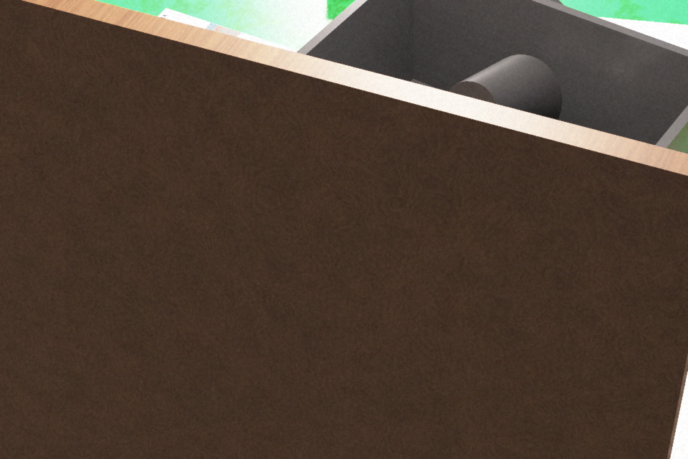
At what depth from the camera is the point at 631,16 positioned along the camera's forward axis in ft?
6.224

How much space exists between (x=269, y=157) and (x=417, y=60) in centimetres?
71.7

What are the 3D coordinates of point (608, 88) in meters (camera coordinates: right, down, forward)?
(0.281, -0.150, 1.647)

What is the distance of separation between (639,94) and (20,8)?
2.458 ft

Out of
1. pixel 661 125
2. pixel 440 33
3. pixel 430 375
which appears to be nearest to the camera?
pixel 430 375

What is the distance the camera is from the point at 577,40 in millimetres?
1632

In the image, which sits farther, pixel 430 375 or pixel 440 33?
pixel 440 33

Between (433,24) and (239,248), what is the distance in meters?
0.636

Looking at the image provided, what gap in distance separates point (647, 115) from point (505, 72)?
191 millimetres

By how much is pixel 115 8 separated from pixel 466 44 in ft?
2.311

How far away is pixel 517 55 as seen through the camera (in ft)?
5.230

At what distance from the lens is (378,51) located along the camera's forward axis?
5.606 ft

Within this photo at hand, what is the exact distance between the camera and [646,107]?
5.353ft

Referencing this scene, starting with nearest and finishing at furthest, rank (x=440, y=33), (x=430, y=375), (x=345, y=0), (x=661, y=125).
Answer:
(x=430, y=375) < (x=661, y=125) < (x=440, y=33) < (x=345, y=0)

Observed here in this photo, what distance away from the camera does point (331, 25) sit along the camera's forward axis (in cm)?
161.0

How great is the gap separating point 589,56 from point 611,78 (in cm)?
3.3

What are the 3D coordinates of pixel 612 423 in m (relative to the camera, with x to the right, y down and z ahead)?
(0.196, 0.142, 1.133)

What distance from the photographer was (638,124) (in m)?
1.652

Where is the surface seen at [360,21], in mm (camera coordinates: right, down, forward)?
(18, -221, 1648)

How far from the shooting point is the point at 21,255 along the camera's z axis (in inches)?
51.56

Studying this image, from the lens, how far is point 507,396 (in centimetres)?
116.3

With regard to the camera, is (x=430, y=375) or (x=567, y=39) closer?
(x=430, y=375)

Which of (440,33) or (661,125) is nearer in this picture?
(661,125)
